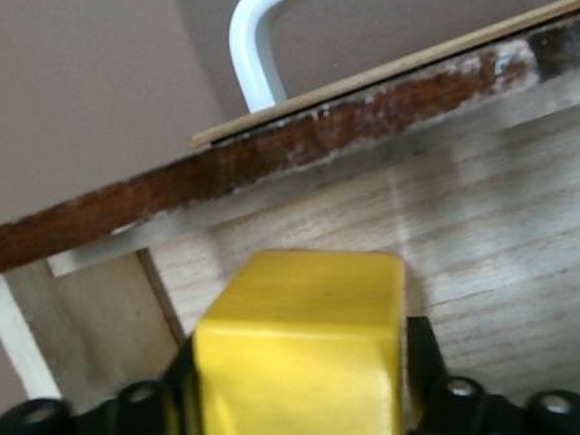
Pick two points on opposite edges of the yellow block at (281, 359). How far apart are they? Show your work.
Real size ≈ 5.0 cm
Edge pixels: (197, 359), (401, 359)
Size in pixels = 401 − 197 = 204 px
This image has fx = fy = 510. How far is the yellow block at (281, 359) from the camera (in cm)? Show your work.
Distance = focal length × real size ÷ size in pixels = 510 × 5.0 ÷ 204 = 12.5 cm
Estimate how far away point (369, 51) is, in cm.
26.1
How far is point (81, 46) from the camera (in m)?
0.277
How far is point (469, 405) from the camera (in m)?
0.107
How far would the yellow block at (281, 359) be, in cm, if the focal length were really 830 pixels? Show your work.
Distance = focal length × real size ÷ size in pixels = 830 × 5.0 ÷ 204 = 20.3 cm
